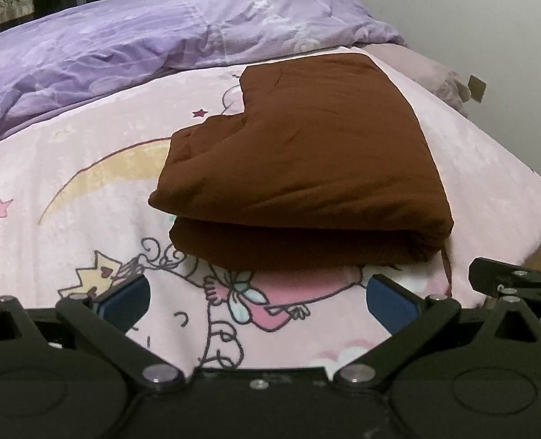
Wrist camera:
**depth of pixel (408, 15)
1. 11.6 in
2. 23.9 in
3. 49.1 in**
3.

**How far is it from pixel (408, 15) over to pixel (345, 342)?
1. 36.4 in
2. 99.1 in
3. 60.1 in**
3.

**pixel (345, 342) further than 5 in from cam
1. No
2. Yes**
2.

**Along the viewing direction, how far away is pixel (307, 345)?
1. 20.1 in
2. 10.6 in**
2.

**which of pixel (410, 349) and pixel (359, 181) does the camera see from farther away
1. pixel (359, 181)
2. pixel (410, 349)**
1.

